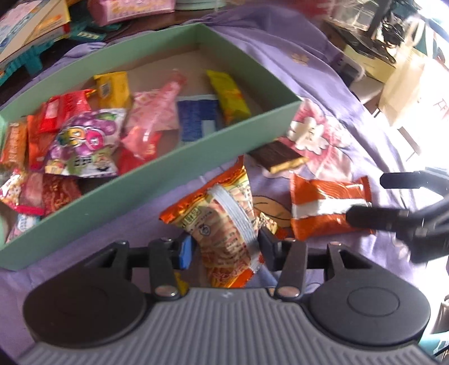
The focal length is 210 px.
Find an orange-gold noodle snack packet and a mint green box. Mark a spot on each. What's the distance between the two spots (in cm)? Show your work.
Orange-gold noodle snack packet: pixel (231, 260), depth ≈ 12.8 cm
Mint green box: pixel (184, 164), depth ≈ 17.4 cm
Difference in the image plane ≈ 7.6 cm
Depth difference = 17.4 - 12.8 = 4.6 cm
Distance = √(difference in the image plane² + depth difference²) = √(7.6² + 4.6²) = 8.9 cm
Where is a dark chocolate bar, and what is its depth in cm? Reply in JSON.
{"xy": [275, 156], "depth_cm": 21.3}
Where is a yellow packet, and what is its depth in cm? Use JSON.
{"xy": [233, 104], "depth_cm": 23.0}
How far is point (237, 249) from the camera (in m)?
0.127
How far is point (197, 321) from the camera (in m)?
0.048
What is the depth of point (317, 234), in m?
0.177
